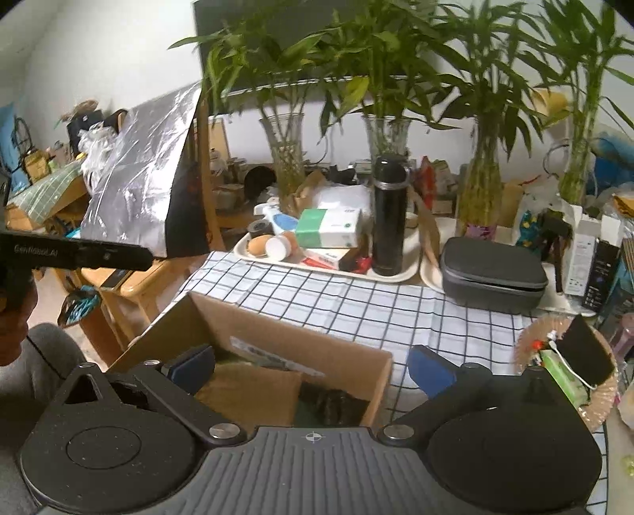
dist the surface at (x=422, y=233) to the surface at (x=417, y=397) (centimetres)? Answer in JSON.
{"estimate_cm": 33.7}
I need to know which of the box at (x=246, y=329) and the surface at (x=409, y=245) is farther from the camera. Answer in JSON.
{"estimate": "surface at (x=409, y=245)"}
